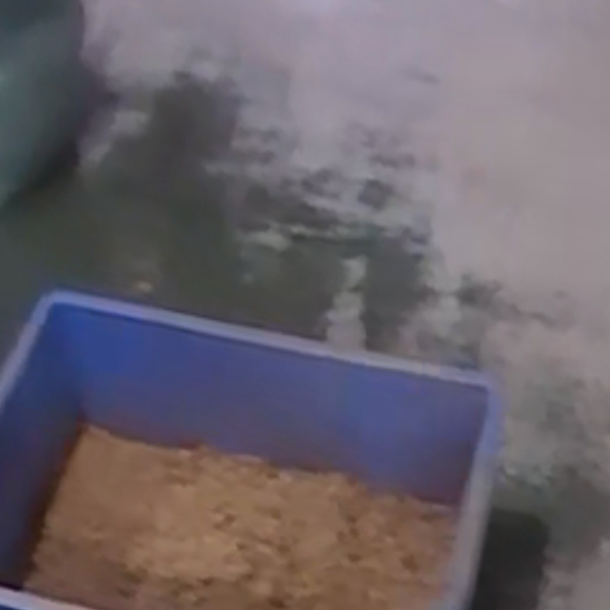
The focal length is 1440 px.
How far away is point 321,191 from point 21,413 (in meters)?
0.635

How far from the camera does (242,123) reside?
7.277 ft

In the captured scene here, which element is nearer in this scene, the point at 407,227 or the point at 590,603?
the point at 590,603

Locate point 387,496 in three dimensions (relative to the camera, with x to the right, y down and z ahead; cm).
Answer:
(9.7, 22.5, 169.6)

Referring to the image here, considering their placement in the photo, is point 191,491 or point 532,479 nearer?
point 191,491

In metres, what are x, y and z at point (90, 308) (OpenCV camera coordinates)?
(-0.239, 0.004, 1.600)

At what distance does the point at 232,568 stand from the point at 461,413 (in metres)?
0.299

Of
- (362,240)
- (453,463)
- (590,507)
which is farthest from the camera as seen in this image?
(362,240)

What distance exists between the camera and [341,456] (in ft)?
5.447

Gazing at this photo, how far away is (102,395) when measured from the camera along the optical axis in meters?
1.692

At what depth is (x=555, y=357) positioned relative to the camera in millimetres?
1932

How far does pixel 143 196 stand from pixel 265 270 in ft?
0.635

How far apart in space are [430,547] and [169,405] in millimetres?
350

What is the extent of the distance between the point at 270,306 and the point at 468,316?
0.898 ft

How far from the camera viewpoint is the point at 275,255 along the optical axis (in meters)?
1.928

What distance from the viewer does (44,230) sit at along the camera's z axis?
1926 millimetres

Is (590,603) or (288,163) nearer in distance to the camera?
(590,603)

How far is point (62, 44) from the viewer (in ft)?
6.068

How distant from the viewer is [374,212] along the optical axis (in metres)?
2.129

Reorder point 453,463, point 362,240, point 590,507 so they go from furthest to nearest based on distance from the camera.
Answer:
1. point 362,240
2. point 590,507
3. point 453,463

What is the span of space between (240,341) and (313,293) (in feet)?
1.149

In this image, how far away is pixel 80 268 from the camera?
1.925 metres

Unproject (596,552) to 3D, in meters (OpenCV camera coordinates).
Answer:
(0.345, 0.296, 1.743)
